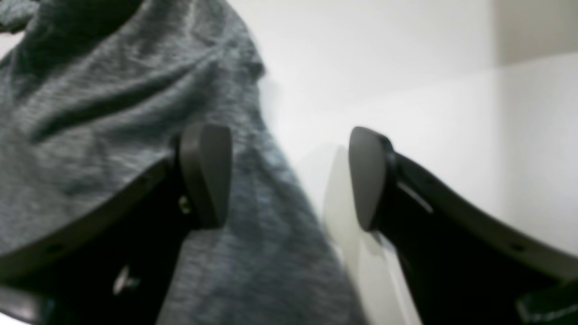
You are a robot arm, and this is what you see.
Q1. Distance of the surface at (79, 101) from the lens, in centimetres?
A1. Its depth is about 12.3 cm.

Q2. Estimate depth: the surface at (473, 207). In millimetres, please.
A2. The depth is 64 mm.

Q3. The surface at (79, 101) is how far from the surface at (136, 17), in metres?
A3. Roughly 0.053 m.

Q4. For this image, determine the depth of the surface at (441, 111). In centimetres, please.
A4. The surface at (441, 111) sits about 12.3 cm away.

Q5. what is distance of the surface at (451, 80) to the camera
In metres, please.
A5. The surface at (451, 80) sits about 0.126 m away.

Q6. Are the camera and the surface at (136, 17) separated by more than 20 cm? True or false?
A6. false

